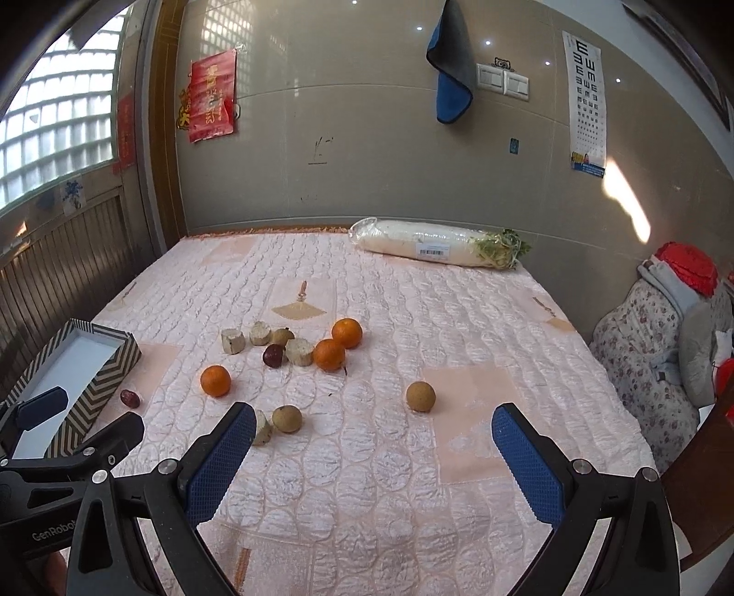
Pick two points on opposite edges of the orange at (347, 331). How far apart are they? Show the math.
Real span ≈ 3.4 cm
Edge pixels: (336, 322), (360, 341)
Span in pixels = √((360 − 336)² + (341 − 322)²) = 31 px
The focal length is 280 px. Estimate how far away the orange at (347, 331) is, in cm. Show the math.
Distance = focal length × real span ÷ span in pixels = 280 × 3.4 ÷ 31 = 30.7 cm
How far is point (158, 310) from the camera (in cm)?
36.9
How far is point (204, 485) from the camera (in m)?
0.063
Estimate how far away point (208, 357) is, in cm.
29.5
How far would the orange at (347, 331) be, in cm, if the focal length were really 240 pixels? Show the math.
Distance = focal length × real span ÷ span in pixels = 240 × 3.4 ÷ 31 = 26.3 cm
